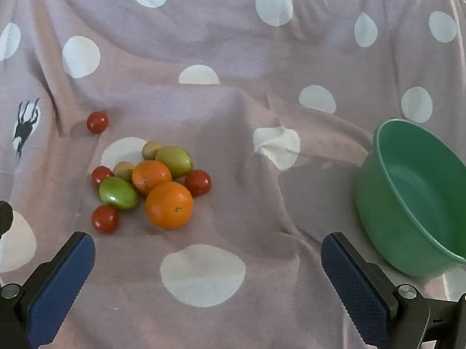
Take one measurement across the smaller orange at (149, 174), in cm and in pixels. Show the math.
Real size ~ 3.8 cm
Opposite edges: (133, 184), (165, 166)
Size in the image = sqrt((165 - 133)**2 + (184 - 166)**2) = 37 px
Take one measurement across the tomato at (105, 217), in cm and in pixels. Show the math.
Real size ~ 2.8 cm
Opposite edges: (105, 204), (105, 233)
Size in the image = 233 - 204 = 29 px
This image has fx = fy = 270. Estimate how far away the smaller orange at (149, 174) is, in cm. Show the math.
Distance = focal length * real size / size in the image = 270 * 3.8 / 37 = 27.7 cm
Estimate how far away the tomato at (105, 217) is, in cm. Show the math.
Distance = focal length * real size / size in the image = 270 * 2.8 / 29 = 26.1 cm
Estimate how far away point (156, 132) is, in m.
0.369
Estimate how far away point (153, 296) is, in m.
0.188
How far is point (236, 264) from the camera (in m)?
0.210
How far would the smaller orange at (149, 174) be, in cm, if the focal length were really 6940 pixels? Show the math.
Distance = focal length * real size / size in the image = 6940 * 3.8 / 37 = 712.8 cm
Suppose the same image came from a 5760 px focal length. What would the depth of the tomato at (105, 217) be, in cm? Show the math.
Distance = focal length * real size / size in the image = 5760 * 2.8 / 29 = 556.1 cm
